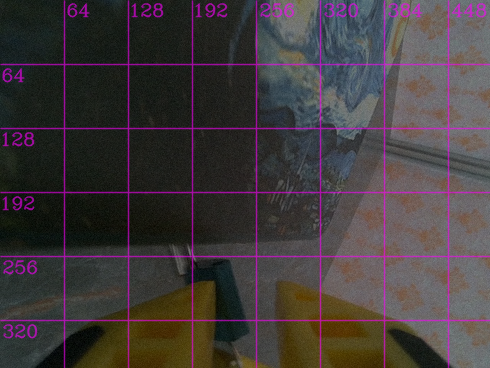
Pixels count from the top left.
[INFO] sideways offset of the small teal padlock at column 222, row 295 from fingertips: 0.7 cm left.
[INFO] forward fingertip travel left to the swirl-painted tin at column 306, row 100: 2.1 cm.
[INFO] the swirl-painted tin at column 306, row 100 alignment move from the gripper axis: 1.8 cm right, then 5.6 cm up.
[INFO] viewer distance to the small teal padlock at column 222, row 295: 9.9 cm.
